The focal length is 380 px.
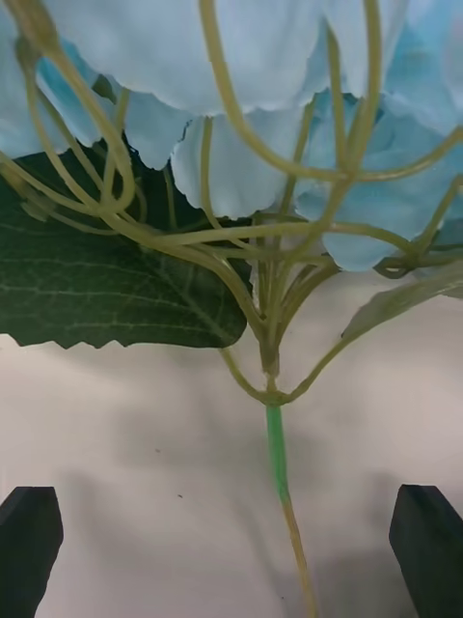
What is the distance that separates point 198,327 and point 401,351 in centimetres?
6.6

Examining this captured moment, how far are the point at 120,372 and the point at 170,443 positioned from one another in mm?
29

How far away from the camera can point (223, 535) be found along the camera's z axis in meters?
0.13

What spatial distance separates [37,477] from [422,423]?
129 mm

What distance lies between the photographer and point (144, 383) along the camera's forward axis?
12.0 cm

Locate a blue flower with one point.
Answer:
(242, 117)

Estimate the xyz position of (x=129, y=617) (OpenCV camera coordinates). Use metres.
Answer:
(-0.037, 0.114, 0.138)

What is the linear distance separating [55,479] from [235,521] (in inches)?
2.49

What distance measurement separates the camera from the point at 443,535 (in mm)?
81

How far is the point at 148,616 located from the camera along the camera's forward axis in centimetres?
13.8

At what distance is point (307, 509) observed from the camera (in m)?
0.13

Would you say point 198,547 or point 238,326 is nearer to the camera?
point 238,326

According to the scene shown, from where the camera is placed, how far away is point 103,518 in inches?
5.11

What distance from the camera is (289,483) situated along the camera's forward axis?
0.415 ft

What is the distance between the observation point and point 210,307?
97mm

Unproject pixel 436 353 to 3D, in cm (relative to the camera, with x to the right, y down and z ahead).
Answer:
(6.5, 1.4, 11.8)

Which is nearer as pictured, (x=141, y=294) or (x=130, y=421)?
(x=141, y=294)
